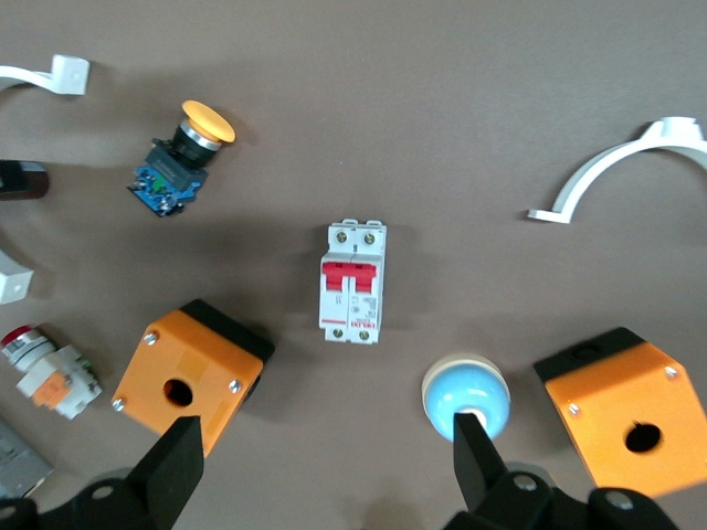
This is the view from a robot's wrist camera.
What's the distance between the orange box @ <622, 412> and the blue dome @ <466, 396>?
About 9.2 cm.
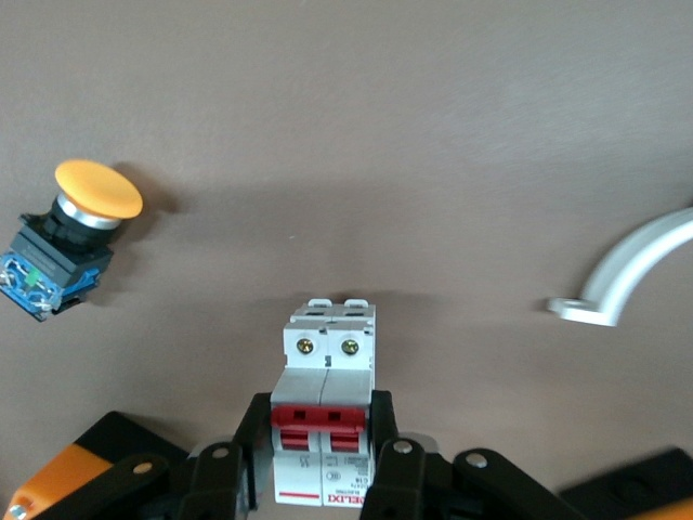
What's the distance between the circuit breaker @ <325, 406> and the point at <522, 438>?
About 14.4 cm.
